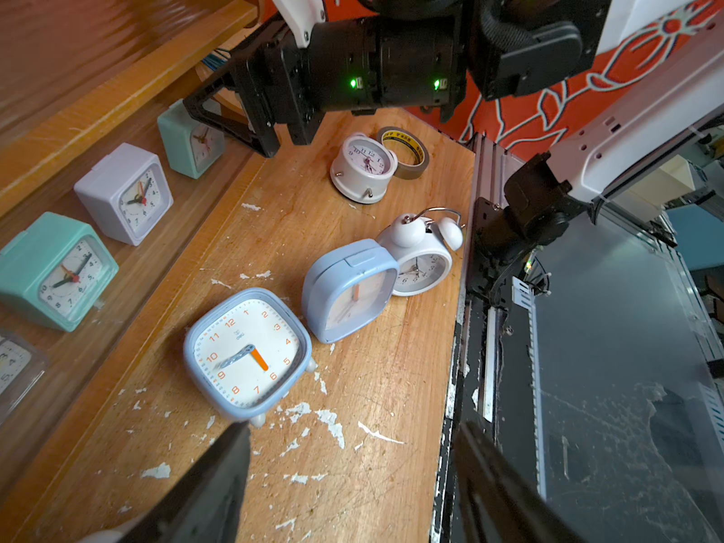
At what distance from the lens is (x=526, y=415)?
0.374m

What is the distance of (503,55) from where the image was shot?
184 mm

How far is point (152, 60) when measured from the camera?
197 millimetres

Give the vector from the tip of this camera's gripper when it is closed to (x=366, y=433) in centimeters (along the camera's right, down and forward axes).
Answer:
(0.8, 9.6, 19.8)

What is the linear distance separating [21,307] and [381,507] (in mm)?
305

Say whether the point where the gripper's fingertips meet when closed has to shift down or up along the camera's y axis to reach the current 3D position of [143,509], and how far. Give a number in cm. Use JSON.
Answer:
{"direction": "down", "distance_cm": 10.9}

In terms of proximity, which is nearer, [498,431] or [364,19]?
[364,19]

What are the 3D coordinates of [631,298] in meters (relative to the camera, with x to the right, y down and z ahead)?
(0.494, 0.045, 0.584)

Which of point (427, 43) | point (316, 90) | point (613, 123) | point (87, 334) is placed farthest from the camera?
point (613, 123)

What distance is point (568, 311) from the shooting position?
49.7 centimetres

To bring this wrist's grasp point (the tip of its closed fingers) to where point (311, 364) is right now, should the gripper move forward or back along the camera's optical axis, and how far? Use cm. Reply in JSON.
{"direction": "forward", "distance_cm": 17.9}

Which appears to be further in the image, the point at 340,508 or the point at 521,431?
the point at 521,431

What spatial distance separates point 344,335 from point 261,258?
0.408 feet

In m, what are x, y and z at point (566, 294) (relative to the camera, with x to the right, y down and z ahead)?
(0.333, 0.035, 0.516)

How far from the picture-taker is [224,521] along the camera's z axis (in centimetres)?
8.1

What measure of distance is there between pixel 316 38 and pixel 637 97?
30.6 cm

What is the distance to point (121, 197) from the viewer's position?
9.10 inches

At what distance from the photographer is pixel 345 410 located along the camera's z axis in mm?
297

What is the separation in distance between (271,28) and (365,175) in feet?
0.686

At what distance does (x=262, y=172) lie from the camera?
394 millimetres

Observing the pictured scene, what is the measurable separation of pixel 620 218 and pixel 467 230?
49.0cm

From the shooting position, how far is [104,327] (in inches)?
9.72

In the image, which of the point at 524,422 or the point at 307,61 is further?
the point at 524,422

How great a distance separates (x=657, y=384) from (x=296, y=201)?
0.601 meters

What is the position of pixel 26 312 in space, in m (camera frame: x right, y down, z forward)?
(-0.231, 0.027, 0.199)

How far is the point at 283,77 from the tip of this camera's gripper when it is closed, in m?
0.202

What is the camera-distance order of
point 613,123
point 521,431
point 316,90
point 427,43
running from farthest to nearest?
1. point 521,431
2. point 613,123
3. point 316,90
4. point 427,43
